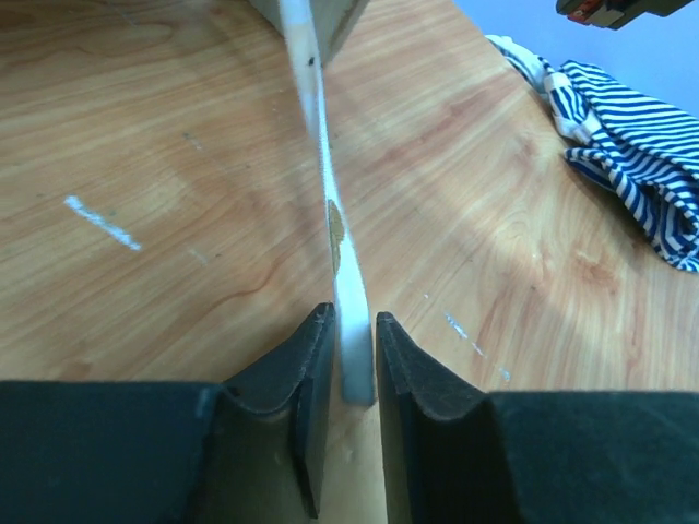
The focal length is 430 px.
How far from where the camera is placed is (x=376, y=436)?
0.480 ft

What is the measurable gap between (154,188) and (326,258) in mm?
67

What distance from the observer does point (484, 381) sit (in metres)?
0.18

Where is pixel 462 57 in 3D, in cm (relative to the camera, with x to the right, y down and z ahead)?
(8.5, -16.7, 33.8)

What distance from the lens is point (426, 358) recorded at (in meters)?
0.10

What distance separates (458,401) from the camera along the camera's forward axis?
7.3 cm

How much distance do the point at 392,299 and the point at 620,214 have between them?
0.28 m

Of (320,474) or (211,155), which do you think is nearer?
(320,474)

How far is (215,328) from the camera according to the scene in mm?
135

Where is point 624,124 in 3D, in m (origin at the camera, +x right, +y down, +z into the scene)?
(0.227, -0.120, 0.358)

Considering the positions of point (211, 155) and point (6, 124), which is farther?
point (211, 155)

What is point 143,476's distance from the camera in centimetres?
3.1

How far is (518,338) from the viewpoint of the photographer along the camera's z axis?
8.27 inches

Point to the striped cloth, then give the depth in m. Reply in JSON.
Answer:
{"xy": [632, 165], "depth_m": 0.336}

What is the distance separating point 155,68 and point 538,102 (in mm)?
328

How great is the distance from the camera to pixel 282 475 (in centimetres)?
6.4

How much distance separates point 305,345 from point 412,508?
45 mm

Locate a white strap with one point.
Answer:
[328,186]
